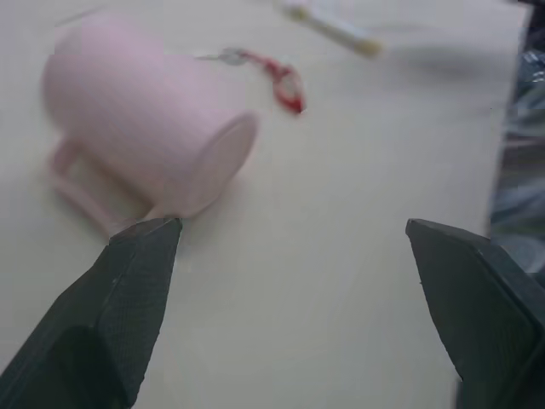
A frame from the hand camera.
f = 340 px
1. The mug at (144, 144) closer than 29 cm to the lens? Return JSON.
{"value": true}
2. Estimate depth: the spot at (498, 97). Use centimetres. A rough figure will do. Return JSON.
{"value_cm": 37}
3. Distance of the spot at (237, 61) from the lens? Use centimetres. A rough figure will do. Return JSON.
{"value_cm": 32}
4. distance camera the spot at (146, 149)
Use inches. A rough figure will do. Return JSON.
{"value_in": 6}
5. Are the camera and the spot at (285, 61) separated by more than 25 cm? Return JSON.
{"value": true}
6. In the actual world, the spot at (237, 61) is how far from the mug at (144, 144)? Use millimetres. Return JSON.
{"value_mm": 188}
